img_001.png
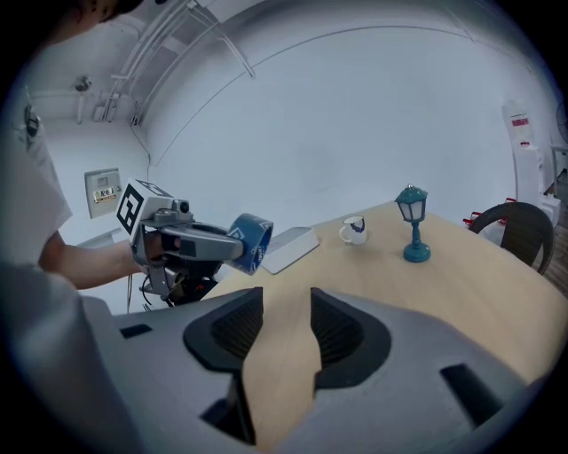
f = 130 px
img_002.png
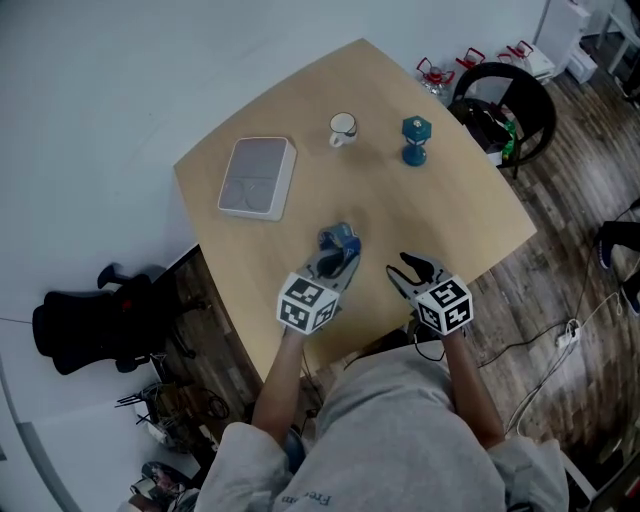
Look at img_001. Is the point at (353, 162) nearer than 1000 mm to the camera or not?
yes
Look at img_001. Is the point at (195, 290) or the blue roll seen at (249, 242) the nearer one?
blue roll seen at (249, 242)
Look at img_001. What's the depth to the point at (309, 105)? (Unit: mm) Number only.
715
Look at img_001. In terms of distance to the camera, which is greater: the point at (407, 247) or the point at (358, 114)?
point at (358, 114)
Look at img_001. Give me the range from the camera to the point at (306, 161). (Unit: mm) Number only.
838
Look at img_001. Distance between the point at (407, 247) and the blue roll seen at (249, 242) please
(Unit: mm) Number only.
409
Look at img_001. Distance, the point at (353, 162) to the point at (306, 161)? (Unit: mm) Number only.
305
